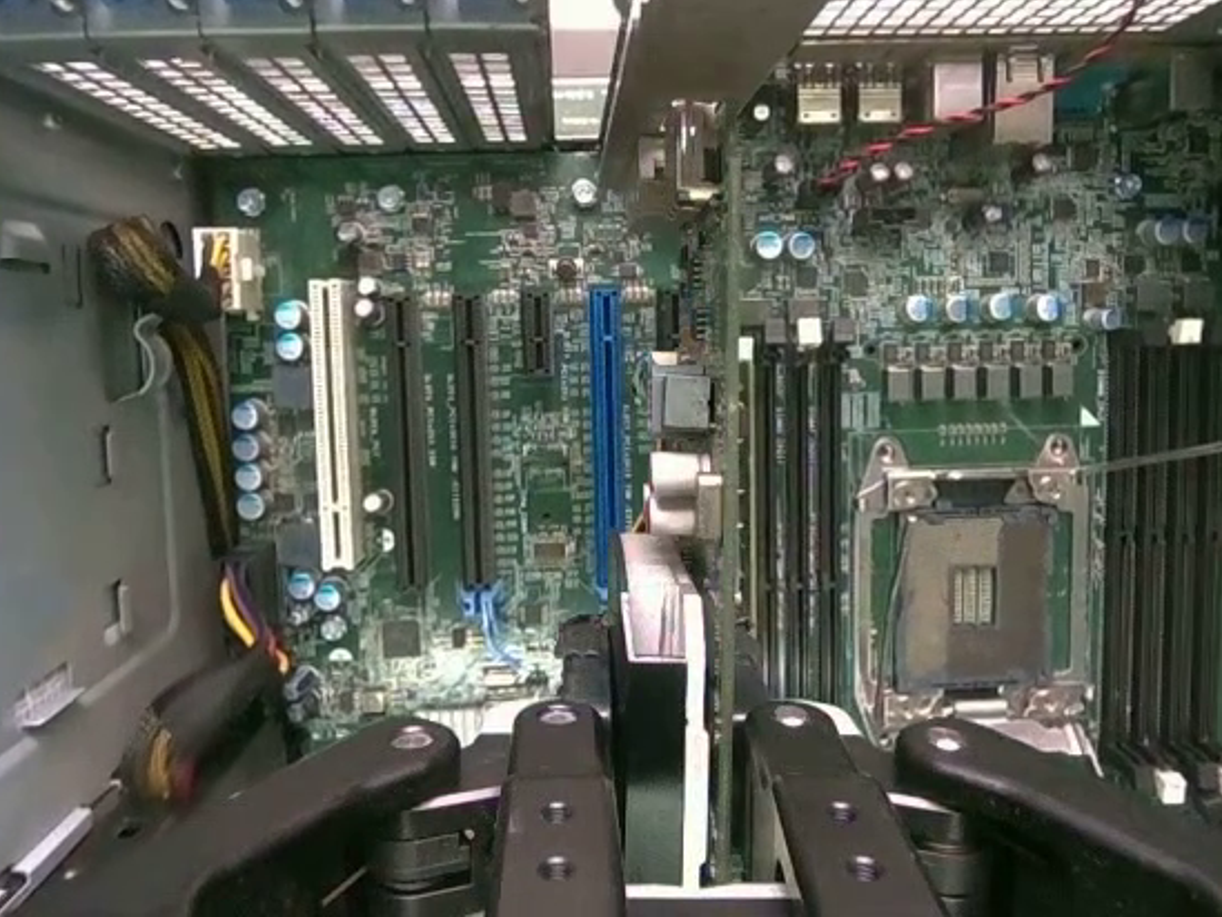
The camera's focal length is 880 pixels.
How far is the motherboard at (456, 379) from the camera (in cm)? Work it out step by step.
True size ~ 17.1 cm
Edges: (440, 159), (481, 710)
Size in pixels = sqrt((481 - 440)**2 + (710 - 159)**2) = 553 px
Depth = focal length * true size / size in pixels = 880 * 17.1 / 553 = 27.2 cm
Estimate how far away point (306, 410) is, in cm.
26.8
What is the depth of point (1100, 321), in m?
0.269
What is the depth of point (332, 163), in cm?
26.4
